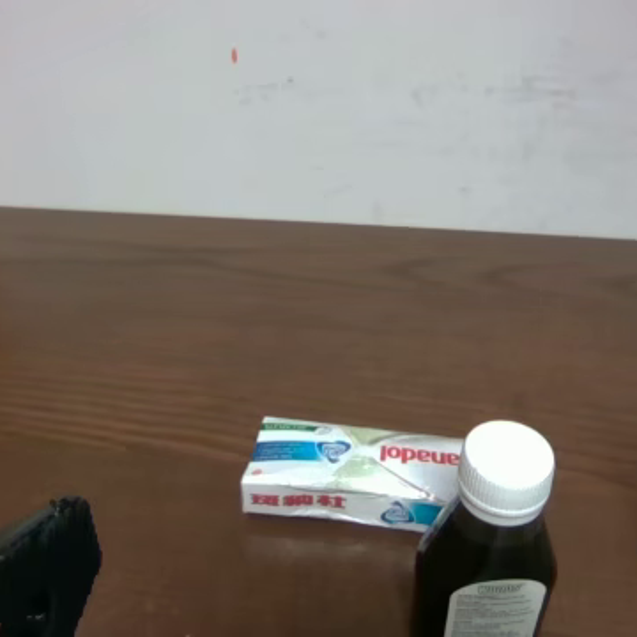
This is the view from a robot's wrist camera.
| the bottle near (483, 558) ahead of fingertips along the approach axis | 6.7 centimeters |
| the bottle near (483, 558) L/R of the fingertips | right |
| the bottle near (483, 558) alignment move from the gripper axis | right by 4.3 centimeters, then down by 8.4 centimeters |
